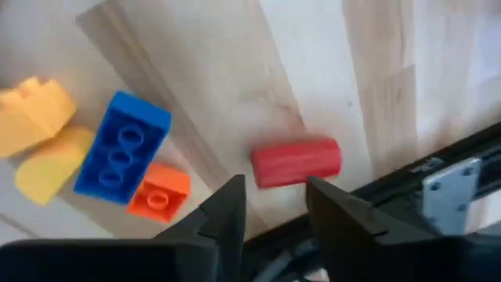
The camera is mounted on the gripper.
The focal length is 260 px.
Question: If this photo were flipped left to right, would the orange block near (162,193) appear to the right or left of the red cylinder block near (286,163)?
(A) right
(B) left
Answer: (A) right

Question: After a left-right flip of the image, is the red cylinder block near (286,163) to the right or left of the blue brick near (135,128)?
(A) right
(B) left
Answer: (B) left

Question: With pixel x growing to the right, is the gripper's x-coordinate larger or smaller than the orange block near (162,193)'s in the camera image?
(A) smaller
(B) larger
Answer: (B) larger

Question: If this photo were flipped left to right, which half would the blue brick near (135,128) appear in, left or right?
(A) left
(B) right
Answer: (B) right

